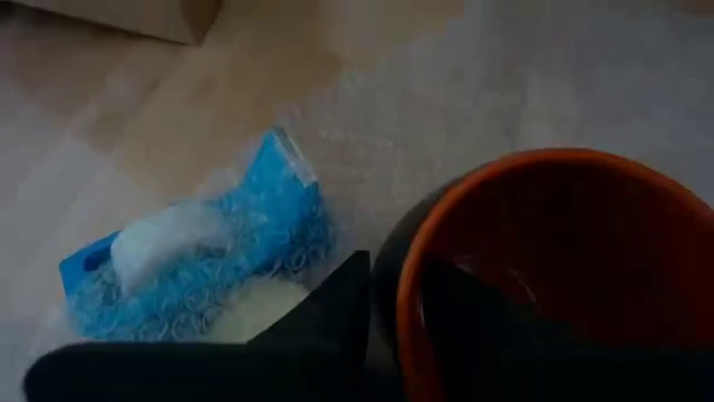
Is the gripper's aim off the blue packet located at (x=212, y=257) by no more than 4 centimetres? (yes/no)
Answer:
no
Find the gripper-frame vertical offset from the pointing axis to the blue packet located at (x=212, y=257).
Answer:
down: 2.0 centimetres
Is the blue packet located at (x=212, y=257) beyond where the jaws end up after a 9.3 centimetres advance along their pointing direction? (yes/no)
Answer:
no
